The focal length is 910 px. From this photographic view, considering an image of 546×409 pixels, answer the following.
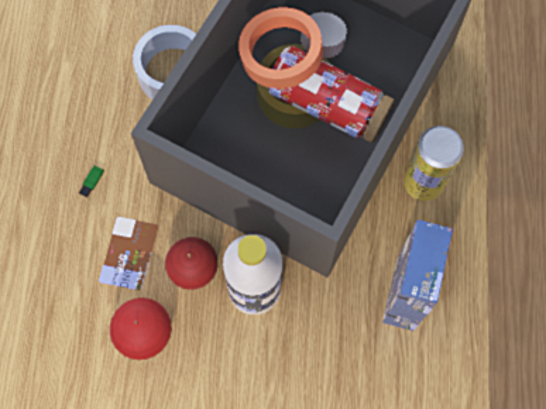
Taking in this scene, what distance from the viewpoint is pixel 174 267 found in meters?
1.09

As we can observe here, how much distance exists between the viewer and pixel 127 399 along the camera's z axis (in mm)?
1093

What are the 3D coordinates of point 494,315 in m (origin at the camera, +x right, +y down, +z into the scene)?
(0.465, 0.233, 1.902)

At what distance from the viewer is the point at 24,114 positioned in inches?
47.39

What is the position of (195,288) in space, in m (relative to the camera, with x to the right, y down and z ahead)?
(-0.093, 0.101, 1.102)

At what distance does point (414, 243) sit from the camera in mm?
973

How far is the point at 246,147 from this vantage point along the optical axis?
3.896ft

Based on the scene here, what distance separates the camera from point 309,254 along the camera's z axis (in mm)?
1081

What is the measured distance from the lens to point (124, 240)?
115.1 centimetres

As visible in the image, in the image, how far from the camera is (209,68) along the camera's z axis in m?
1.12

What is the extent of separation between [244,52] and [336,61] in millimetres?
185

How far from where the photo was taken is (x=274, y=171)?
1.18 meters

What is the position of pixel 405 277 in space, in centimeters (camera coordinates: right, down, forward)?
(14.1, 7.7, 96.2)
